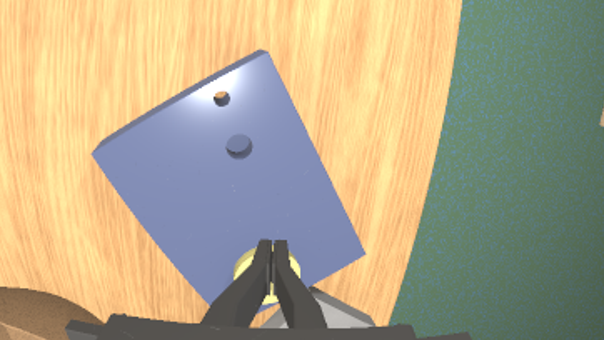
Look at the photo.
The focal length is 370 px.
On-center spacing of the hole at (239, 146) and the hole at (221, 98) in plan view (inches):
1.2 in
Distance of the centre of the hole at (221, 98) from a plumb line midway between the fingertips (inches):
2.4 in
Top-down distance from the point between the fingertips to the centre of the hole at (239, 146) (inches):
1.2 in
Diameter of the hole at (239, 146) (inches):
0.6 in
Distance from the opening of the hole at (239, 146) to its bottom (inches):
0.6 in
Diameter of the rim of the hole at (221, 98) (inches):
0.4 in
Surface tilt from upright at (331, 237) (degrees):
90°
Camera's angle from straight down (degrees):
27°
